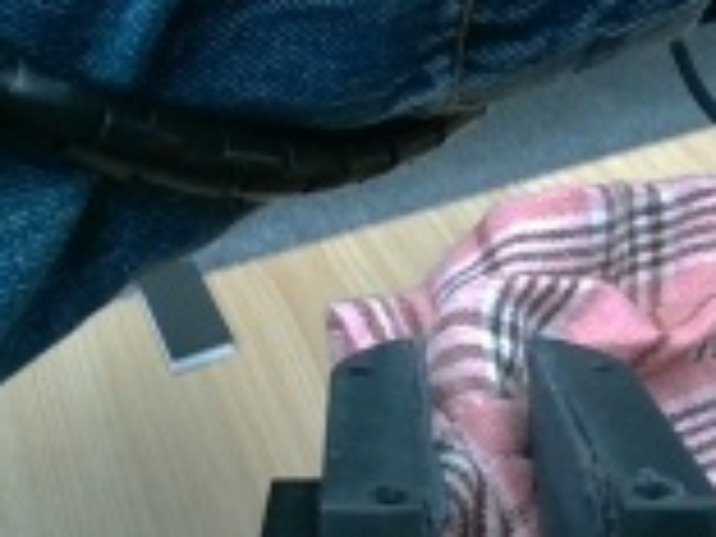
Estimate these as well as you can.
- In this image, which is closer: the spot at 231,433 or the spot at 43,107? Use a full sentence.
- When the spot at 231,433 and the spot at 43,107 are compared by distance to the camera, the closer is the spot at 43,107.
- Does the spot at 181,16 fall at a range of less than 9 centimetres from the camera? Yes or no?
- no
- How far does the camera sit from the spot at 107,351? Use a full sentence.
- Judging by eye, the spot at 107,351 is 31.6 centimetres from the camera.
- Farther one, the spot at 663,534 or the spot at 66,415? Use a full sentence.
- From the camera's viewpoint, the farther of the spot at 663,534 and the spot at 66,415 is the spot at 66,415.
- How far from the spot at 80,456 is the spot at 43,107? Use a full sentence.
- As the crow flies, the spot at 43,107 to the spot at 80,456 is 19.4 centimetres.
- From the camera, how far is the spot at 80,456? Use a full sentence.
- The distance from the camera to the spot at 80,456 comes out to 28.4 centimetres.
- For the log: distance between the spot at 181,16 and the spot at 66,415? Use a full sentence.
- The distance separating the spot at 181,16 and the spot at 66,415 is roughly 20.6 centimetres.
